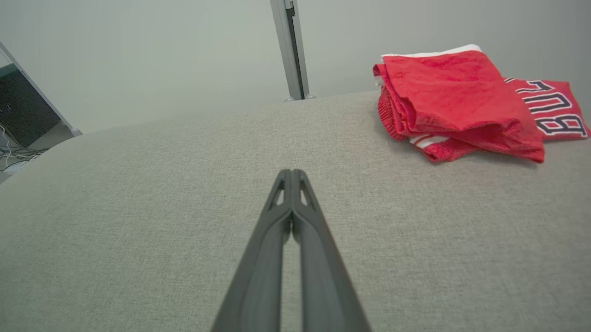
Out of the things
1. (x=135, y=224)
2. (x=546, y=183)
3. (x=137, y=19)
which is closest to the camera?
(x=546, y=183)

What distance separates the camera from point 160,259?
215 millimetres

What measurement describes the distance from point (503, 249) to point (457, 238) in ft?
0.107

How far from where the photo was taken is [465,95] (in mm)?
247

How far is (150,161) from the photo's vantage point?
1.134 feet

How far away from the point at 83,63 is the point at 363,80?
91.5 centimetres

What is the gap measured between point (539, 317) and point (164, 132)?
526mm

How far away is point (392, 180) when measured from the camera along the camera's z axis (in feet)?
0.771

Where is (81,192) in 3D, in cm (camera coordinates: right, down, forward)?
(-31.4, 4.3, 32.2)

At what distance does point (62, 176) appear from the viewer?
376 mm

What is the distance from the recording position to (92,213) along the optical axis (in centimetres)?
28.0

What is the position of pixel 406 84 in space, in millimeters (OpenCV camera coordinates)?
(131, -92, 262)

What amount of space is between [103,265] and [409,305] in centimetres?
28.5

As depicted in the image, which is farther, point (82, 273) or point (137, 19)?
point (137, 19)

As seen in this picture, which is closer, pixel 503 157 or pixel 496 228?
pixel 496 228

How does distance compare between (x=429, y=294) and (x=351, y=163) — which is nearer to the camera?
(x=429, y=294)

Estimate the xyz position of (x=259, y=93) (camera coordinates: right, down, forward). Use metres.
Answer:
(-0.113, -0.223, 0.727)

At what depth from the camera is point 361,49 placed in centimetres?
60.9

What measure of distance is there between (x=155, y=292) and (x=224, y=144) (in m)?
0.207

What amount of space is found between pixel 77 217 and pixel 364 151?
1.226 feet

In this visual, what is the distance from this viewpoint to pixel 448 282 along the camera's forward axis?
16.1 centimetres

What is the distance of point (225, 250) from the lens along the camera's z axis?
0.687 ft

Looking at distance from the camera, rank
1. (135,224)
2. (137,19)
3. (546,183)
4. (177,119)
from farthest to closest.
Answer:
(137,19) > (177,119) > (135,224) > (546,183)
